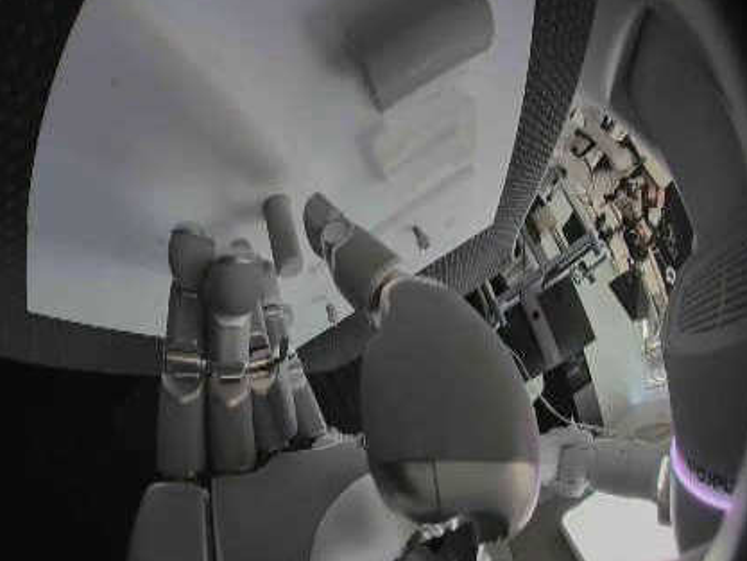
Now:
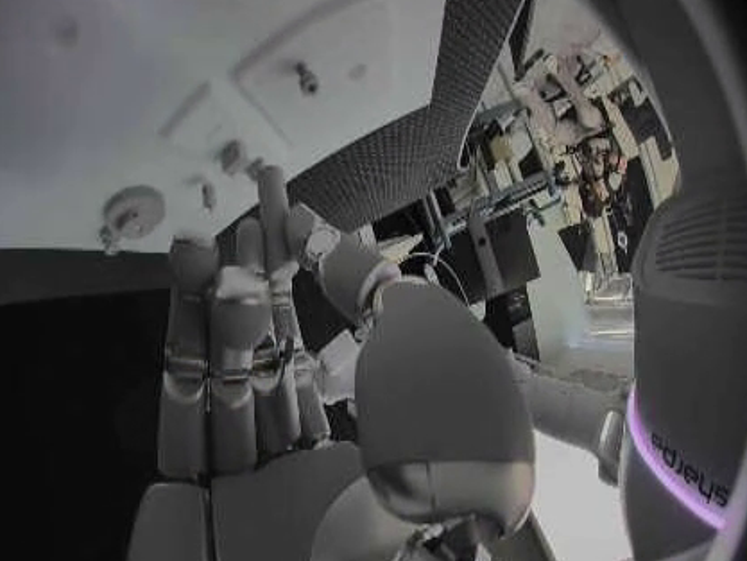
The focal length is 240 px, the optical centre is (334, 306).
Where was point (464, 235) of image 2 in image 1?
[518, 310]
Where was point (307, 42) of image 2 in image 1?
[421, 206]
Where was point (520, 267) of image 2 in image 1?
[575, 333]
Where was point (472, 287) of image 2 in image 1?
[530, 362]
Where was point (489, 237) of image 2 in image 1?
[543, 310]
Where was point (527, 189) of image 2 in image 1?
[574, 253]
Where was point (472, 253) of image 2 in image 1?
[526, 327]
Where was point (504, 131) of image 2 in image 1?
[545, 201]
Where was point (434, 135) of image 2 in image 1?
[494, 239]
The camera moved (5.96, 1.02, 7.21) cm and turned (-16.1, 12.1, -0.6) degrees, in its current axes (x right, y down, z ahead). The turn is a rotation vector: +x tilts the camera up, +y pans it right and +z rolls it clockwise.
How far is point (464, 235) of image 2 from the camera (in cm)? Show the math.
Same point in image 1: (518, 310)
Lens distortion: too large to triangulate
Estimated depth ≈ 124.3 cm
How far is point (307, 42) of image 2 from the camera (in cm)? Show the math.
Same point in image 1: (421, 206)
Lens distortion: too large to triangulate
Estimated depth ≈ 12.7 cm
